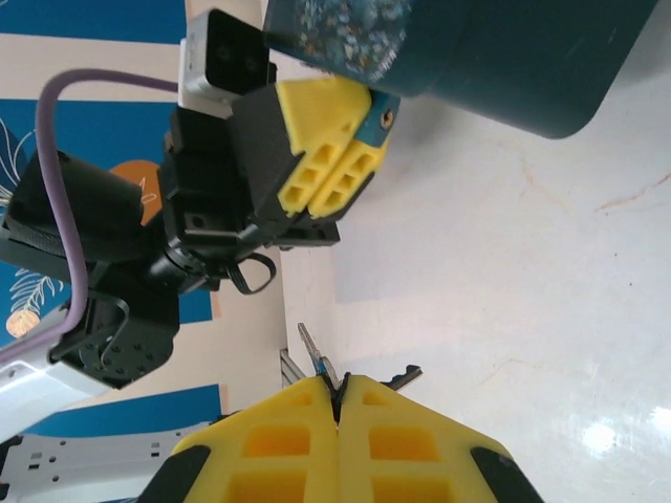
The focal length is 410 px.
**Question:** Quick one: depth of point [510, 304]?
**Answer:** 20.2 cm

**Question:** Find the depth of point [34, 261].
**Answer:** 23.5 cm

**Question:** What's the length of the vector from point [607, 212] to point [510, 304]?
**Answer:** 6.8 cm

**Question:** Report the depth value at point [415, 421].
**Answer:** 7.1 cm

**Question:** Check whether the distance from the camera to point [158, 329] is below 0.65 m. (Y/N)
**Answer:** Y

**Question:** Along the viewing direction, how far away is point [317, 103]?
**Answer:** 17.0 cm

